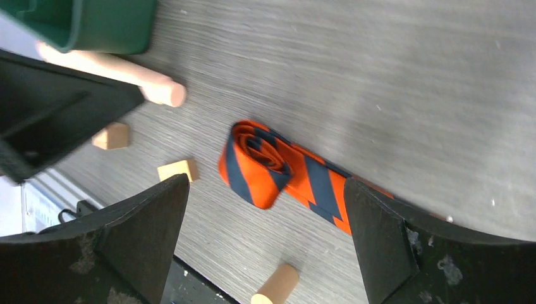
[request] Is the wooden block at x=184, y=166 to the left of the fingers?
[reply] Yes
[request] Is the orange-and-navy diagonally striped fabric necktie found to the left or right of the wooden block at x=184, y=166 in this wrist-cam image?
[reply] right
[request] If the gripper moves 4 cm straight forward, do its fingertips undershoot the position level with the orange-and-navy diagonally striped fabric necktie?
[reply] Yes
